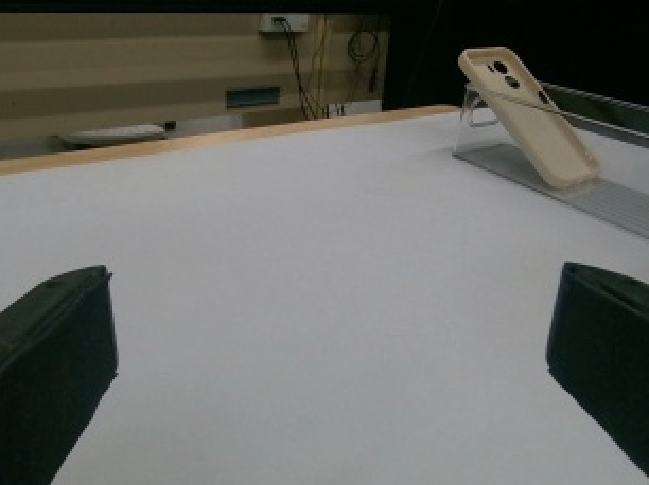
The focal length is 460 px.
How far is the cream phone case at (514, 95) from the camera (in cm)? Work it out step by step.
Real size ~ 17.1 cm
Endpoints: (480, 49), (579, 181)
Size in pixels = sqrt((579 - 480)**2 + (181 - 49)**2) = 165 px
Depth = focal length * real size / size in pixels = 460 * 17.1 / 165 = 47.7 cm
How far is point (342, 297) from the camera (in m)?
0.270
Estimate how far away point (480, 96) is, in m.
0.450
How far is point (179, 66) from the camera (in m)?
1.439
